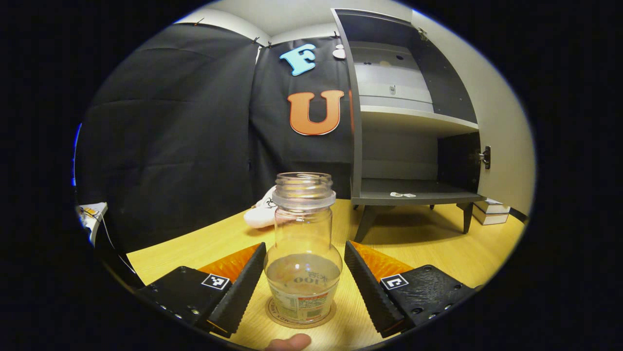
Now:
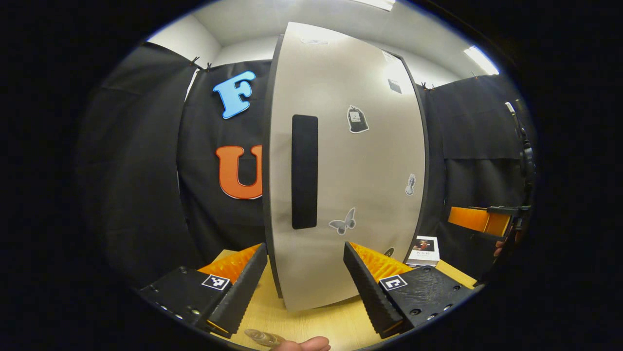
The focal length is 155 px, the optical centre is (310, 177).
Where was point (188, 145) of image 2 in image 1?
[258, 96]
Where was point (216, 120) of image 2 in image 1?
[286, 77]
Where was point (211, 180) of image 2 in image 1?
[282, 120]
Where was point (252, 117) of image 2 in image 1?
[318, 73]
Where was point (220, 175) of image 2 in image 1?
[290, 115]
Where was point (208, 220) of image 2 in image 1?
[271, 163]
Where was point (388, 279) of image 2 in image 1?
on the gripper
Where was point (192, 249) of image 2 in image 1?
[243, 197]
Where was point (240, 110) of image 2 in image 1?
[307, 68]
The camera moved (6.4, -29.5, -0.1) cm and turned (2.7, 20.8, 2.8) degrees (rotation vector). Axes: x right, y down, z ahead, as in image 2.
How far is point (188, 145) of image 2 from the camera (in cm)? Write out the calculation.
Same point in image 1: (258, 96)
Lens distortion: too large to triangulate
Depth by eye ≈ 64.0 cm
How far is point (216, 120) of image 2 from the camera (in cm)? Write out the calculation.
Same point in image 1: (286, 77)
Lens distortion: too large to triangulate
Depth by eye ≈ 66.7 cm
